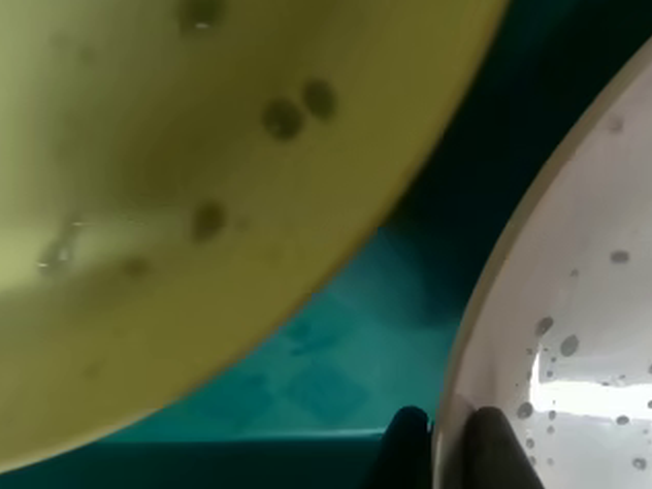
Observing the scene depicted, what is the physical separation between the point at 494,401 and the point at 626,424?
0.075 ft

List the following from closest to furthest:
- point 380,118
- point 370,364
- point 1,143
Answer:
point 380,118
point 1,143
point 370,364

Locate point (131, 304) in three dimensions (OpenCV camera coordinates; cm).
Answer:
(-2.5, 0.8, 9.3)

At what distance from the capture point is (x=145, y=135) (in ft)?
0.282

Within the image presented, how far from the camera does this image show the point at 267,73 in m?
0.079

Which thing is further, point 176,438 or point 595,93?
point 176,438

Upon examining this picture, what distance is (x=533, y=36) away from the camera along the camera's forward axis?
0.078 m

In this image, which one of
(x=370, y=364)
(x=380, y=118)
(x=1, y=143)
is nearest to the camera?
(x=380, y=118)

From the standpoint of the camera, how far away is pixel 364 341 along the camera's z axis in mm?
112

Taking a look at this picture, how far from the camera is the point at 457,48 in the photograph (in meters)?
0.058

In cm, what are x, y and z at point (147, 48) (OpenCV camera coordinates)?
(-2.0, -2.2, 8.0)

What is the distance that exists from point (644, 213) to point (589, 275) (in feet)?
0.037

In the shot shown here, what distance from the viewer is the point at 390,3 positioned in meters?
0.065

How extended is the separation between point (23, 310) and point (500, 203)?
6.7 cm

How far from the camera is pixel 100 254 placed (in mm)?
96

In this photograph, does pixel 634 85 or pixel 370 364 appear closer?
pixel 634 85

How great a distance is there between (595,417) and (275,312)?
0.054 metres

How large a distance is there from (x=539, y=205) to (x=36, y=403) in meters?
0.069

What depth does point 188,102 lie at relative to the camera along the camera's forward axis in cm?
8.3

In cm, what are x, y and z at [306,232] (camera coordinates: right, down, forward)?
(-0.2, -0.1, 7.7)

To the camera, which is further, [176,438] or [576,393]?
[176,438]

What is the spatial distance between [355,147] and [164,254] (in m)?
0.033

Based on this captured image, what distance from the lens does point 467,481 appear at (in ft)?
0.240
